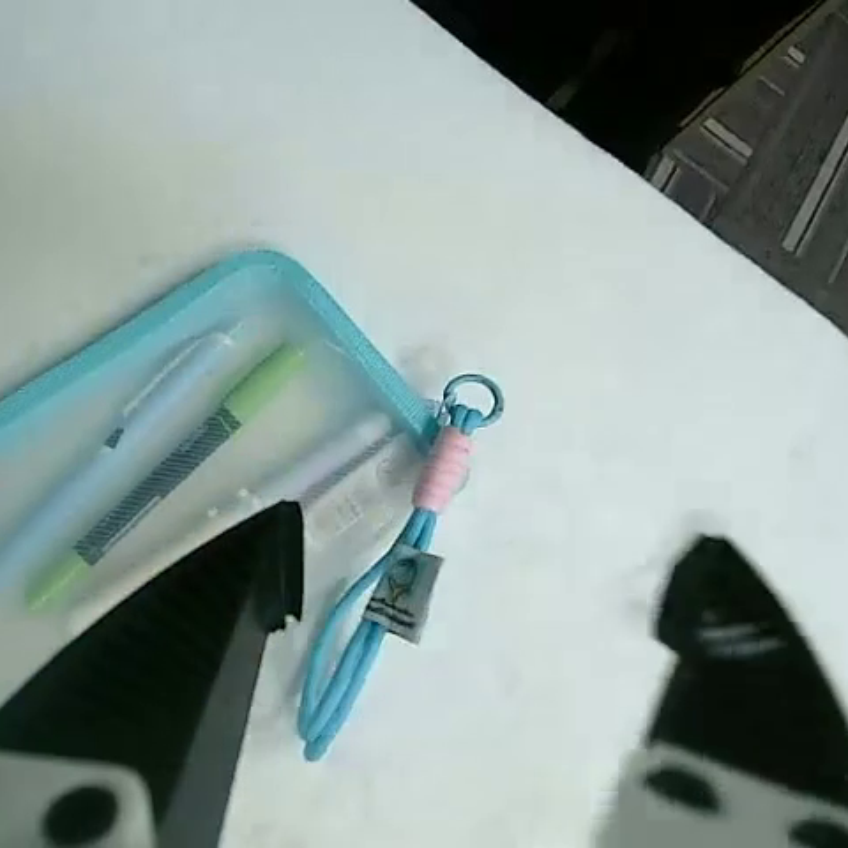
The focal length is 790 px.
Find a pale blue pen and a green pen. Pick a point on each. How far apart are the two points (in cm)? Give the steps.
Pale blue pen: pixel (133, 440), depth ~ 31.0 cm
Green pen: pixel (258, 387), depth ~ 32.4 cm
Difference in the image plane ~ 5.2 cm
Depth difference = 32.4 - 31.0 = 1.4 cm
Total distance = sqrt(difference in the image plane**2 + depth difference**2) = sqrt(5.2**2 + 1.4**2) = 5.4 cm
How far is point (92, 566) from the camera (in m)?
0.30
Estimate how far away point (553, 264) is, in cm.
37.3
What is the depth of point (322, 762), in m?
0.30
